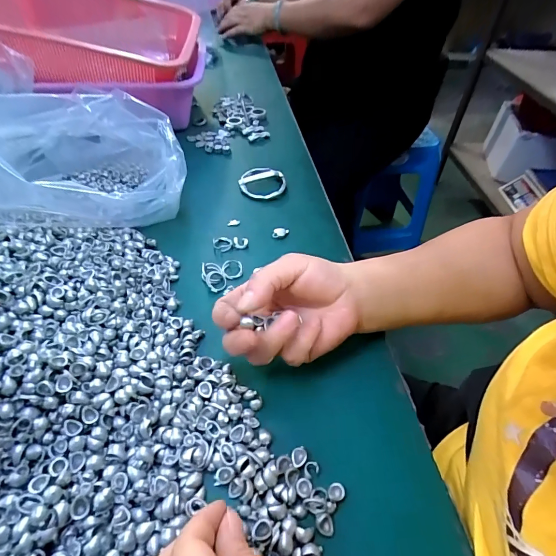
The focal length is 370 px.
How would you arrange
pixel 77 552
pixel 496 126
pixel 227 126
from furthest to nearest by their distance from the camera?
pixel 496 126, pixel 227 126, pixel 77 552

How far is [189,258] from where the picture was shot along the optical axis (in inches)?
15.51

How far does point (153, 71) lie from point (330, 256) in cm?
34.5

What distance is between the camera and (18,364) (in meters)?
0.255

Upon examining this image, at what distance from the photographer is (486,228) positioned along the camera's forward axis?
33.4cm

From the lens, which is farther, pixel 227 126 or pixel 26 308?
pixel 227 126

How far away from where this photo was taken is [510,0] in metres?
1.164

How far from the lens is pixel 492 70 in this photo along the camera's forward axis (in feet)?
4.616

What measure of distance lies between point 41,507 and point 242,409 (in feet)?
0.432

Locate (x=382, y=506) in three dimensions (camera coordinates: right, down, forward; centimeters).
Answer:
(6.8, 14.8, 24.0)

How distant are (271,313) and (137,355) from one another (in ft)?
0.361

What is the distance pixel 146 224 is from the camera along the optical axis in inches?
16.21

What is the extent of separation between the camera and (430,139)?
1.002 m

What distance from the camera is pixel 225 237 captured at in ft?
1.353

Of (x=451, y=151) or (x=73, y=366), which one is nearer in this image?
(x=73, y=366)

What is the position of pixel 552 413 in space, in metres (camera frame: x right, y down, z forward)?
(0.141, 0.070, 0.191)

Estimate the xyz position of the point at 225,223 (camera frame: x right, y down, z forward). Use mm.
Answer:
(-62, -65, 437)

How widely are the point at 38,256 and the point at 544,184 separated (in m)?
1.408

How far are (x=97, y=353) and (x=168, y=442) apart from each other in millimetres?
88

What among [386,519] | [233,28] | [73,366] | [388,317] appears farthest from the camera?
[233,28]

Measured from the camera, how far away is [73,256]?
33.4 centimetres

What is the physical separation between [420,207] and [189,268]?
995 millimetres

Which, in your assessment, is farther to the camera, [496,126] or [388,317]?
[496,126]
